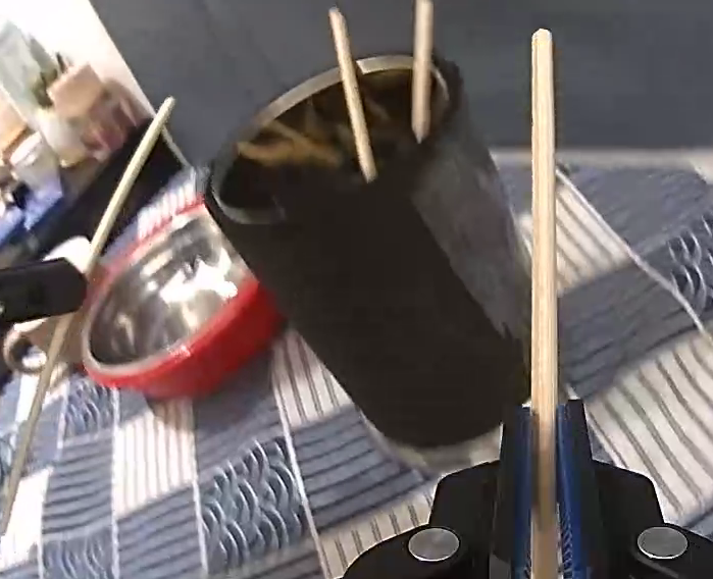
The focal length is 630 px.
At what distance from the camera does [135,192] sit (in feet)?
2.196

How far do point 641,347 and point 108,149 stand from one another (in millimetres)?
590

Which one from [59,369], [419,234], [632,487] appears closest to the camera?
[632,487]

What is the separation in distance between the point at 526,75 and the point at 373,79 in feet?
0.514

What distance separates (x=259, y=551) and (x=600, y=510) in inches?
10.52

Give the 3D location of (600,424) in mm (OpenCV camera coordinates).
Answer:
(110, 64, 269)

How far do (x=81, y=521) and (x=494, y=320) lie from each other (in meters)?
0.333

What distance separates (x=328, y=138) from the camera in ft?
0.902

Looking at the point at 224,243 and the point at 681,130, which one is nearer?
the point at 681,130

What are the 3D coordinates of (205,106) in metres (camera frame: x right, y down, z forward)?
(-0.156, -0.175, 0.592)

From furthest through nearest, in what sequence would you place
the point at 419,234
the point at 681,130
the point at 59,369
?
the point at 59,369 → the point at 681,130 → the point at 419,234

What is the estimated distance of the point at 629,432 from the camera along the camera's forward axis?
259 millimetres

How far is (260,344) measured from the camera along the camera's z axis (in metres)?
0.401

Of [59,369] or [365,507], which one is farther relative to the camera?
[59,369]

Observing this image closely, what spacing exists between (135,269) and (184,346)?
0.505ft

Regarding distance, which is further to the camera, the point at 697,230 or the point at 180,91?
the point at 180,91

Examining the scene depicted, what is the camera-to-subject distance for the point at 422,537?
8.2cm

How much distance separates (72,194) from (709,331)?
614 mm

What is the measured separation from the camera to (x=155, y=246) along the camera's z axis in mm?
482

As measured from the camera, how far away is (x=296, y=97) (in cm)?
26.9

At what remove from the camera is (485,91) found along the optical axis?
1.313ft

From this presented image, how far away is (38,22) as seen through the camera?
651 mm

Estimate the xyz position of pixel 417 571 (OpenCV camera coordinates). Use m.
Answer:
(0.006, 0.036, 0.075)
